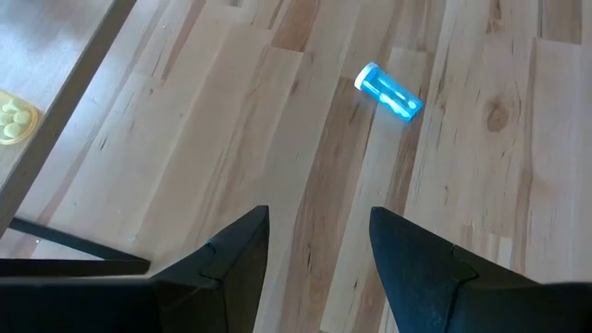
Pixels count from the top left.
(1) If the light blue bottle near [375, 82] slid into the pale yellow bottle near [19, 114], which way would the pale yellow bottle near [19, 114] get knocked from the camera's view, right or left?
Solution: left
(2) Is it true or false that the pale yellow bottle near [19, 114] lies on the side of the light blue bottle near [375, 82] opposite the right?
Solution: true
